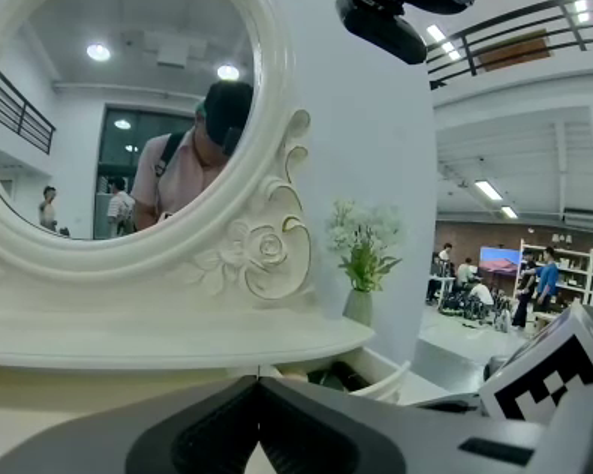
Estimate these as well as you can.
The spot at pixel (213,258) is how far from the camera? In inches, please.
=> The spot at pixel (213,258) sits about 11.8 in away.
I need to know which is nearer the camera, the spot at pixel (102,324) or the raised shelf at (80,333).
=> The nearer one is the raised shelf at (80,333).
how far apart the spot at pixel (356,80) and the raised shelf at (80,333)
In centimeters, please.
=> Just about 69.1 cm.
